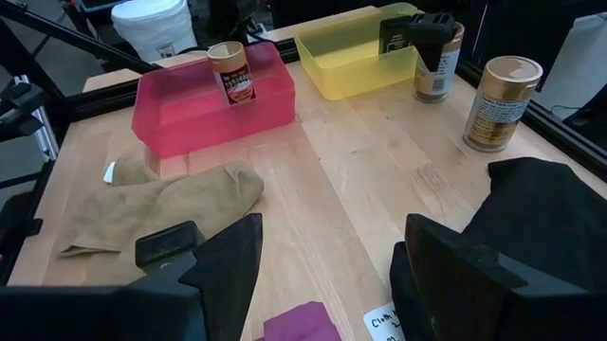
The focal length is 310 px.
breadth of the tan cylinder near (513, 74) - 59 millimetres
